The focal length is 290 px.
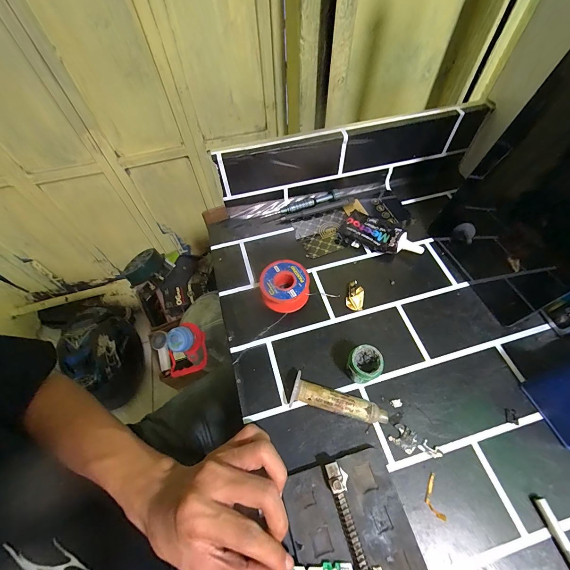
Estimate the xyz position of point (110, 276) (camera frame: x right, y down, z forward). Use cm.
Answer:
(-73.3, -3.7, 120.2)

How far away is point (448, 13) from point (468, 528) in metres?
0.905

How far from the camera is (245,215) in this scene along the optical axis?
39.0 centimetres

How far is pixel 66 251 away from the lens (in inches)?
41.96

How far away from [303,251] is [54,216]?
99.3 centimetres

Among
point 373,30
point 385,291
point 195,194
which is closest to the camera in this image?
point 385,291

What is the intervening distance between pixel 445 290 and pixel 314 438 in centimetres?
21.8

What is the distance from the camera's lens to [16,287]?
3.583ft

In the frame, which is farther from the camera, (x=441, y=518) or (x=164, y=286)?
(x=164, y=286)

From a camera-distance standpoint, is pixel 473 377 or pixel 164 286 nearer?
pixel 473 377

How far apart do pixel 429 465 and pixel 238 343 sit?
0.673 ft

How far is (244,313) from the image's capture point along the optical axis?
324 mm

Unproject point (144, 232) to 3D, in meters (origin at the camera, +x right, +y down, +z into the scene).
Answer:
(-0.535, -0.201, 1.093)

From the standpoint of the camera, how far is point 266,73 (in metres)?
0.800

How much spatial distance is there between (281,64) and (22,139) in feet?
2.353

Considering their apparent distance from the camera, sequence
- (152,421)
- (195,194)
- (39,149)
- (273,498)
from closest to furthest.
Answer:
(273,498) < (152,421) < (39,149) < (195,194)

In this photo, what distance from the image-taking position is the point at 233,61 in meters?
0.812

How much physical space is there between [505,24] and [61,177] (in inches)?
44.13

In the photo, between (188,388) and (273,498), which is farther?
(188,388)

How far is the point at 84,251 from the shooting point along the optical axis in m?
1.089

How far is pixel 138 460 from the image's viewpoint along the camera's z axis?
0.274m

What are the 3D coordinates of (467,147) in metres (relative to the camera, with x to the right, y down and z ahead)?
(0.253, -0.190, 0.397)

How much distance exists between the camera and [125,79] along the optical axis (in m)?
0.747
